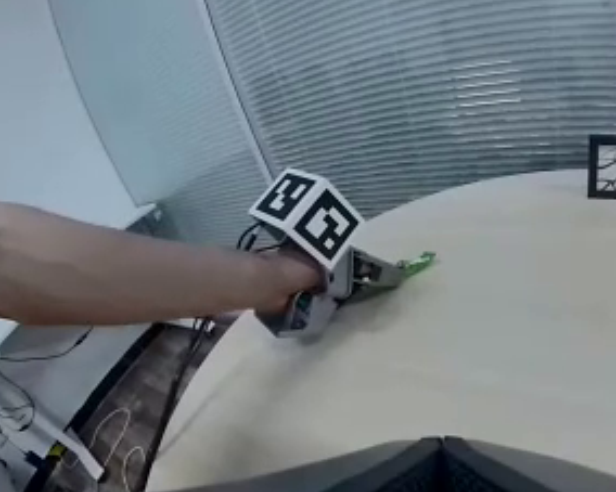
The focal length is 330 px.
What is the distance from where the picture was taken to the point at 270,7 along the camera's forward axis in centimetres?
87.0

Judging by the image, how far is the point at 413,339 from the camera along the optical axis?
1.104ft

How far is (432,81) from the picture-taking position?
719mm

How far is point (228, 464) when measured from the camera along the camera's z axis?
12.17 inches

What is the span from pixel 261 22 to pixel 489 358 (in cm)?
103.5

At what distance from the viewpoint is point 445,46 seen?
657 millimetres

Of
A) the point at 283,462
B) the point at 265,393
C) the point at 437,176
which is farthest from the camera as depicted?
the point at 437,176

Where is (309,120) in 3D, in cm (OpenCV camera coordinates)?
(-1.1, -37.2, 99.7)

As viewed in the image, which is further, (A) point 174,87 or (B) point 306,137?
(A) point 174,87

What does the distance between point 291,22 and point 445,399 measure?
972mm

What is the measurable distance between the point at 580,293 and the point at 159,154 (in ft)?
5.405

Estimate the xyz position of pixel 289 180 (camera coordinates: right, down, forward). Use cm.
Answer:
(-2.0, -6.5, 34.8)

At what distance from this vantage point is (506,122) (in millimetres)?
656

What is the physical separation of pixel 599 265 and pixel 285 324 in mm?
381

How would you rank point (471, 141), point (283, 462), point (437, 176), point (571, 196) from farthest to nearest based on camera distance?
point (437, 176) > point (471, 141) > point (571, 196) > point (283, 462)

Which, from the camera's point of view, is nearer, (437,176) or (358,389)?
(358,389)

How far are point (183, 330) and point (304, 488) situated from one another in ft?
7.415

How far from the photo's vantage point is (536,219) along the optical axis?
16.56 inches

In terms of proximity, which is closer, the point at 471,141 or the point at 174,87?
the point at 471,141

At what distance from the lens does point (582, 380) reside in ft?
0.641

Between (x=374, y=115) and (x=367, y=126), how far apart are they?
1.50 inches

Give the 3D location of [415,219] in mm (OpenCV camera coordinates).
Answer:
(188, -50, 574)

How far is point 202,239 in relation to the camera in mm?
1721
